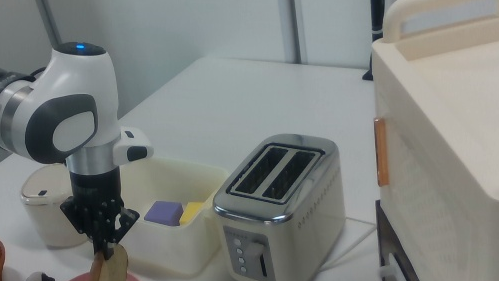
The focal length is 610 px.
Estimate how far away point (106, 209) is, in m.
0.932
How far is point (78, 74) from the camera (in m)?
0.781
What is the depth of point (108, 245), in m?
0.979
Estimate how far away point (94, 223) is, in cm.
96.6
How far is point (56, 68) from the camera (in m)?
0.778
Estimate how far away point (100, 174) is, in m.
0.892
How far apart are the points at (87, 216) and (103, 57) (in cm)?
26.9
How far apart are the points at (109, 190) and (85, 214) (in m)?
0.072
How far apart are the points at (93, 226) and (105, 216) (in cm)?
3.9
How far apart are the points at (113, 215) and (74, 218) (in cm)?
7.7
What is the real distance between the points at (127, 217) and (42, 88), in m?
0.260
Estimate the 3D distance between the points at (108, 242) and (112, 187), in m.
0.116
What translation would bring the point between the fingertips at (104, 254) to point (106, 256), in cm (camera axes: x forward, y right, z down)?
-1.6, 0.5, 0.1
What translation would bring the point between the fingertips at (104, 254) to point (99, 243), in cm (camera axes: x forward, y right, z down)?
-1.0, -0.7, -1.9
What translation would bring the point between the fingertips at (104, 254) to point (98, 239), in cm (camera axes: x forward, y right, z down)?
-1.7, -0.8, -2.7
